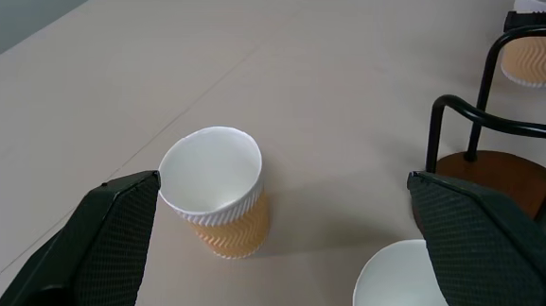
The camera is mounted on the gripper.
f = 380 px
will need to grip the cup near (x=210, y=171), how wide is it 2.5 inches
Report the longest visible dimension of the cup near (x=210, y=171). 4.0 inches
